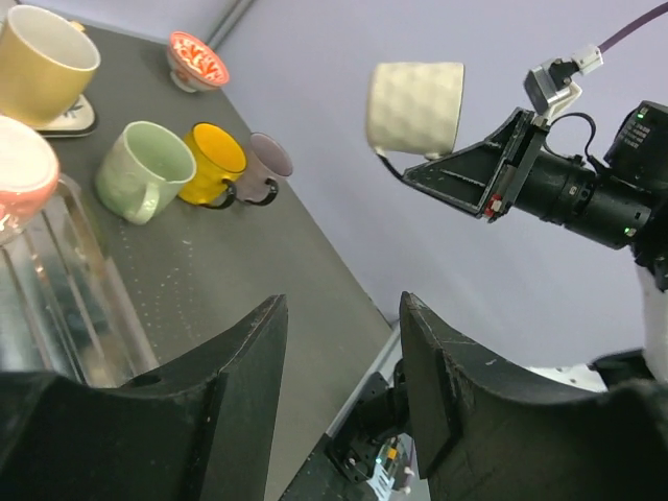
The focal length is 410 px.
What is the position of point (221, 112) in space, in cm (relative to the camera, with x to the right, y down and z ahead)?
(-22.7, -26.8, 78.4)

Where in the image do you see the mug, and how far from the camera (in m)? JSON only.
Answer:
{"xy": [415, 105], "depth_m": 0.363}

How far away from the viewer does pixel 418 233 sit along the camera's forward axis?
80.8cm

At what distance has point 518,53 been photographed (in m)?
0.663

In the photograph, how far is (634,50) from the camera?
0.598 m

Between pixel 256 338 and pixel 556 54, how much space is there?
2.406 feet

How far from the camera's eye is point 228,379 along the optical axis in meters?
0.076

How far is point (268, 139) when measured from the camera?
67.6 centimetres

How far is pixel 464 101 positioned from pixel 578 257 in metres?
0.335

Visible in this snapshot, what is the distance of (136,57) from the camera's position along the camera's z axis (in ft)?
2.212

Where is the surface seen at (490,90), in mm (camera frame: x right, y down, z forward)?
(258, -276, 694)

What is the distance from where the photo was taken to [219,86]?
725 mm

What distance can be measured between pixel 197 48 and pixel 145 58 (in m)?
0.095

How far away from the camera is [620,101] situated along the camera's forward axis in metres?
0.618

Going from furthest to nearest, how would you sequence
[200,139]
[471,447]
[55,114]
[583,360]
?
1. [583,360]
2. [200,139]
3. [55,114]
4. [471,447]

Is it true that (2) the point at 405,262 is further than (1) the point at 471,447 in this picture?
Yes

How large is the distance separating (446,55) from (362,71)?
156mm

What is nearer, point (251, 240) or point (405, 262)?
point (251, 240)
